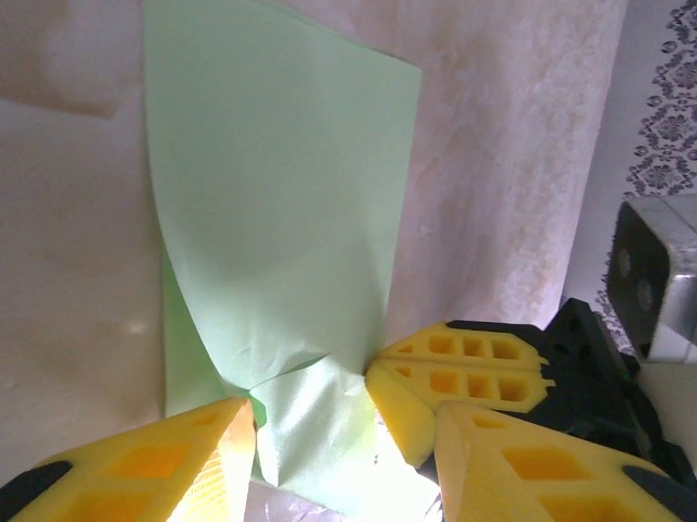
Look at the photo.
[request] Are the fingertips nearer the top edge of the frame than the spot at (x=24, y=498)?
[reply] yes
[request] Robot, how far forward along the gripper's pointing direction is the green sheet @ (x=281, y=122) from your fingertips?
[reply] 4.1 cm
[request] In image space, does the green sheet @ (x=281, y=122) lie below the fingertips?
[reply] no
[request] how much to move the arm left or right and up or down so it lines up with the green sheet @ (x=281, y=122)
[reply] left: 1.6 cm / up: 5.7 cm
